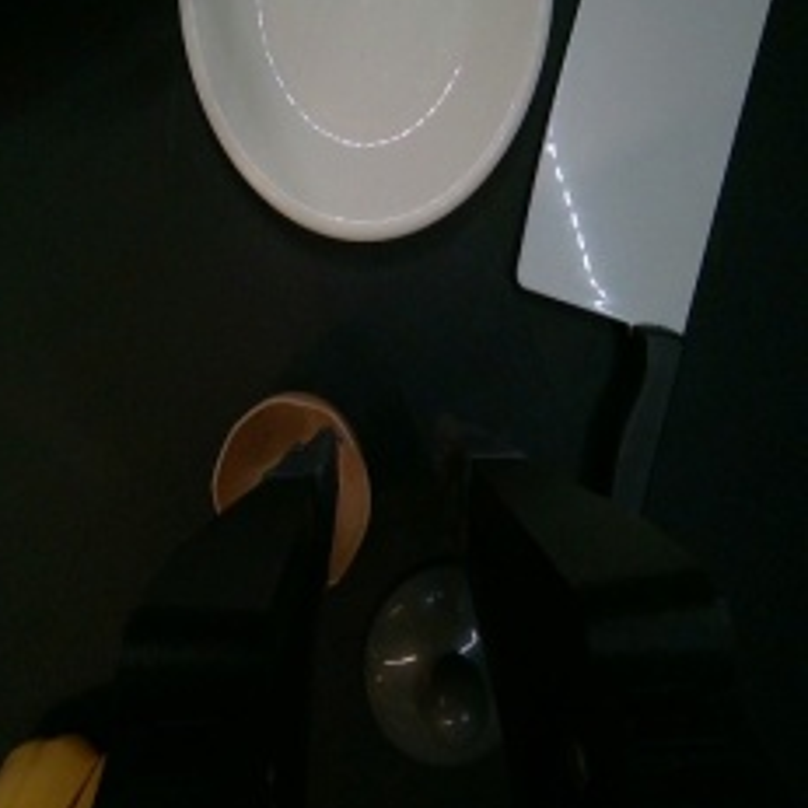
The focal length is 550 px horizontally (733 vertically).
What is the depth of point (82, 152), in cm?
16.8
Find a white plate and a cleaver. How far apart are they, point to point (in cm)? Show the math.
White plate: at (369, 78), depth ≈ 16.0 cm
Cleaver: at (652, 131), depth ≈ 16.1 cm
Difference across the image ≈ 8.5 cm
Depth difference = 16.1 - 16.0 = 0.1 cm
Distance = sqrt(difference across the image^2 + depth difference^2) = sqrt(8.5^2 + 0.1^2) = 8.5 cm
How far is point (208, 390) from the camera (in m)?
0.175
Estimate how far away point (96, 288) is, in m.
0.172
